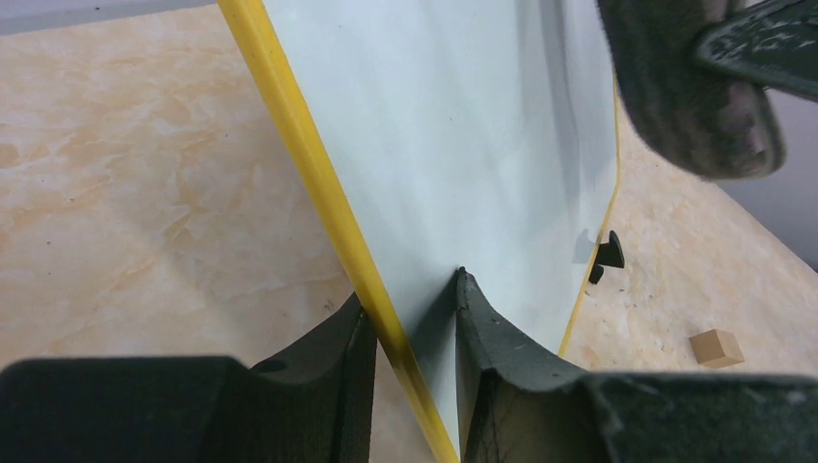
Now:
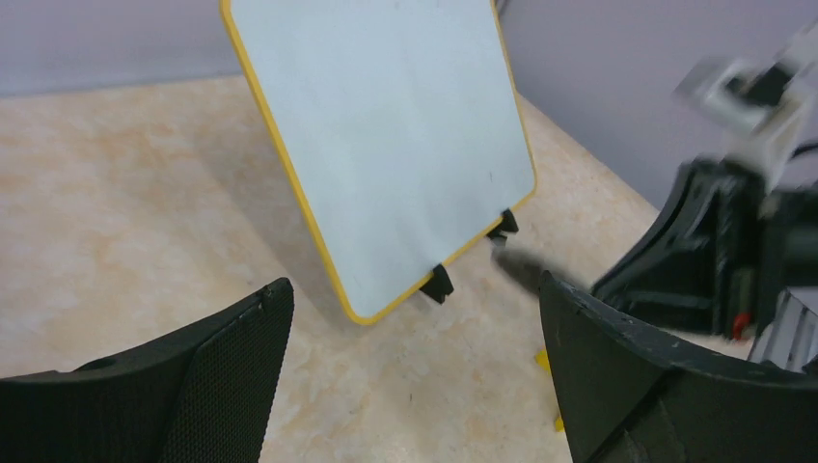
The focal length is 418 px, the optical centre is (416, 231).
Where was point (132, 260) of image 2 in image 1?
out of view
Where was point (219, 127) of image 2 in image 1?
[113, 139]
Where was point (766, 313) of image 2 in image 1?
moved
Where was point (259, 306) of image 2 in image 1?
on the gripper
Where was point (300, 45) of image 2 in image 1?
out of view
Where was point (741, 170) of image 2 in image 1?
moved
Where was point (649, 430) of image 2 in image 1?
on the gripper
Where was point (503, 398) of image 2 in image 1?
out of view
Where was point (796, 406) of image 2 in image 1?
on the gripper
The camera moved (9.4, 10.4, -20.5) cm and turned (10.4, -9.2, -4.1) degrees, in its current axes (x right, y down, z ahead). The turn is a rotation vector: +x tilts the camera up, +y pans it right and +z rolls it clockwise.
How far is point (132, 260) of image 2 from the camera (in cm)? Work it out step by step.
In image 1: out of view, so can't triangulate
Depth by eye ≈ 35.4 cm
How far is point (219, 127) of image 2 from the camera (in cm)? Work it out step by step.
In image 1: (113, 139)
Lens distortion: small
Without the rotation = (113, 139) rotated by (-10.4, 9.2, 4.1) degrees = (215, 205)
Shift in y = 205 - 127 = 78 px
Pixels from centre = 205 - 231 = -26 px
Depth = (focal length × move down - pixels from centre × move ahead) / shift = (418 × 10.4 - (-26) × (-20.5)) / 78 = (4347.2 - 533) / 78 = 3814.2 / 78 = 48.9 cm
